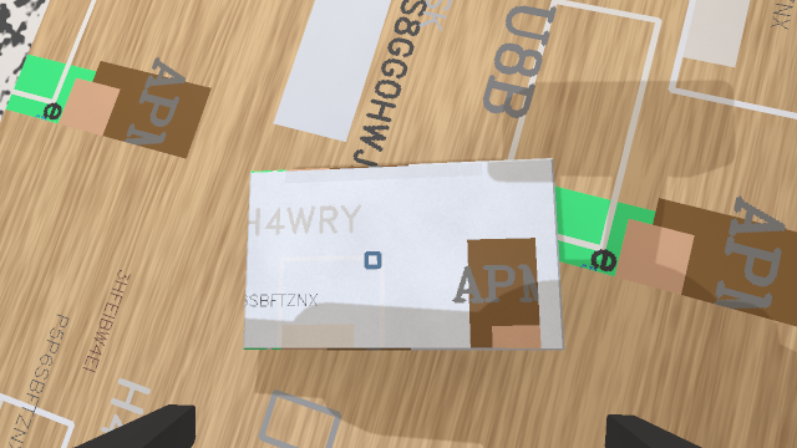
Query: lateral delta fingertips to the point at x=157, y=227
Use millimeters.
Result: 109 mm left
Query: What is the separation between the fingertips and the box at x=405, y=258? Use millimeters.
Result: approx. 57 mm
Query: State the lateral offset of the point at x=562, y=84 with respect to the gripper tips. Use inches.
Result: 2.8 in right
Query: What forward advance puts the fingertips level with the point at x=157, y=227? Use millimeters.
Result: approx. 101 mm
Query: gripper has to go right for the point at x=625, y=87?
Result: yes
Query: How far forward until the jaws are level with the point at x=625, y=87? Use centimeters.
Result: approx. 8.7 cm
